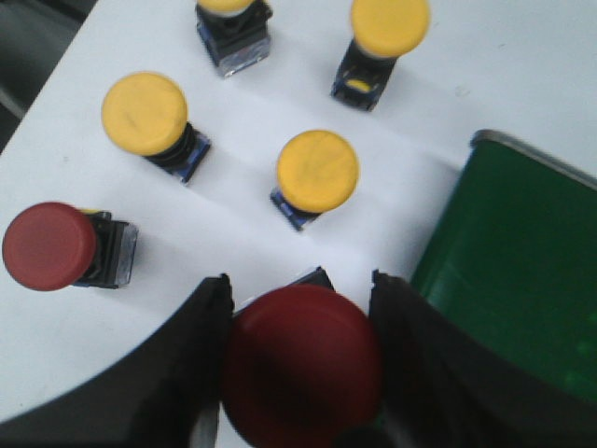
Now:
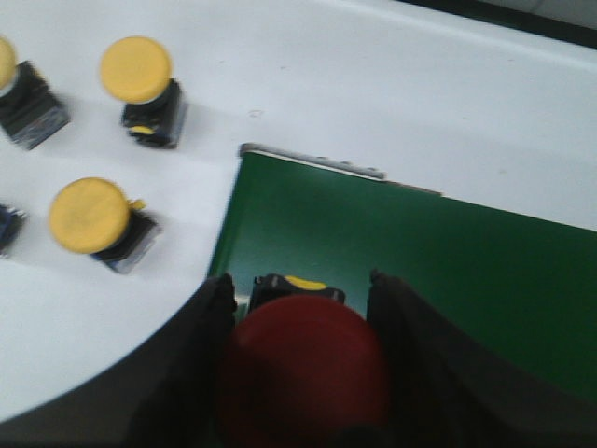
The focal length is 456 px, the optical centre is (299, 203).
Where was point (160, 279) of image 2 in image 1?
[331, 246]
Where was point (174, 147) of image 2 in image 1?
[371, 109]
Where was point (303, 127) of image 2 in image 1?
[511, 119]
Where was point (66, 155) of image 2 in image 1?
[259, 92]
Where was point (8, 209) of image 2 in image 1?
[203, 137]
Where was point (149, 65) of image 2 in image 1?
[409, 19]
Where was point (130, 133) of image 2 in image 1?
[338, 84]
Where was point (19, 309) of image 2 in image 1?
[189, 240]
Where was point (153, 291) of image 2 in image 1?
[322, 256]
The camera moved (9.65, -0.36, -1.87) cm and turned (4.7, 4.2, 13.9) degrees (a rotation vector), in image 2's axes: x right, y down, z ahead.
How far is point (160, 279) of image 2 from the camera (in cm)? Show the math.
Same point in image 1: (331, 246)
Lens distortion: small
Without the rotation = (331, 246) rotated by (-4.7, -4.2, -13.9) degrees = (312, 279)
Parallax in x = 312 - 160 = 152 px
Pixels from centre = 312 - 299 = 13 px
Depth = (focal length * move right - pixels from centre * move ahead) / parallax = (456 * 9.65 - 13 * (-1.87)) / 152 = (4400.4 - (-24.31)) / 152 = 4424.71 / 152 = 29.1 cm
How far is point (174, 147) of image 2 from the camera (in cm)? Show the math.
Same point in image 1: (371, 109)
Lens distortion: small
Without the rotation = (371, 109) rotated by (-4.7, -4.2, -13.9) degrees = (317, 137)
Parallax in x = 317 - 174 = 143 px
Pixels from centre = 317 - 299 = 18 px
Depth = (focal length * move right - pixels from centre * move ahead) / parallax = (456 * 9.65 - 18 * (-1.87)) / 143 = (4400.4 - (-33.66)) / 143 = 4434.06 / 143 = 31.0 cm
